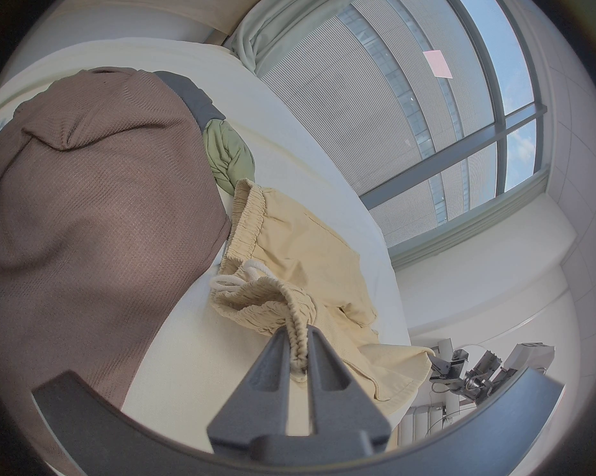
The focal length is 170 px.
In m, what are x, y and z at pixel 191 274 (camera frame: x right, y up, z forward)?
(-0.099, -0.034, 0.137)

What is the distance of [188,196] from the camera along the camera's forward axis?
14.3 centimetres

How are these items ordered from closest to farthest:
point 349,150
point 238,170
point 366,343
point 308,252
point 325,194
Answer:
point 238,170, point 308,252, point 366,343, point 325,194, point 349,150

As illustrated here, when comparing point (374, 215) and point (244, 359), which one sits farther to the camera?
point (374, 215)

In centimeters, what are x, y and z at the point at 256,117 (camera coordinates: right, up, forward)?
(-11.7, 34.4, 40.3)

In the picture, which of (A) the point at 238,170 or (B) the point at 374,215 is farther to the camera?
(B) the point at 374,215

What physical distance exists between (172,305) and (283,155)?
1.406ft

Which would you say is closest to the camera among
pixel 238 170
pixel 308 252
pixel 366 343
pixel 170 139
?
pixel 170 139

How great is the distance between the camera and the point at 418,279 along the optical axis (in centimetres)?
173.4

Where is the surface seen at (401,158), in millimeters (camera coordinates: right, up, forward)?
(915, 703, 1247)

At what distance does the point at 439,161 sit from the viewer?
106.3cm

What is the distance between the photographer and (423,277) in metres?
1.70

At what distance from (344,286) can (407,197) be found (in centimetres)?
149.3

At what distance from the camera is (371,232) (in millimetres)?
1033

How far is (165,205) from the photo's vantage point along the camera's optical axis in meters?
0.12

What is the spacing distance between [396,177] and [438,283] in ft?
4.43

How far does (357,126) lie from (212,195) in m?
1.32

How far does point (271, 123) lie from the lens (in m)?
0.47

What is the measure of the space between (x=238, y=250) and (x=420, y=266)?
2277mm

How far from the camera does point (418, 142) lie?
3.645 feet

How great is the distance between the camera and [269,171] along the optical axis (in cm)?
34.6

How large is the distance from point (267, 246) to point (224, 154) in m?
0.15

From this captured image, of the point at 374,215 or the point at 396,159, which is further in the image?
the point at 374,215
